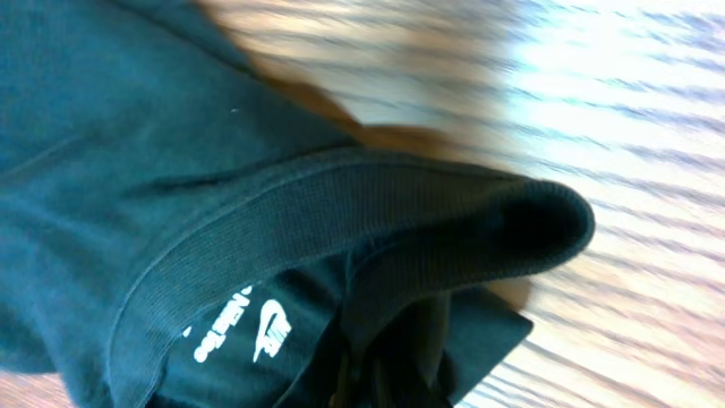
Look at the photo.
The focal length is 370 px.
### In which direction and by how much should the end effector translate sideways to align with the small white logo at (x=273, y=333)? Reply in plain English.
That's 1.1 in left.

### Estimate how much forward motion is left before the fingertips draw level with the small white logo at (x=273, y=333). Reply in plain English.
That'd be 0.8 in.

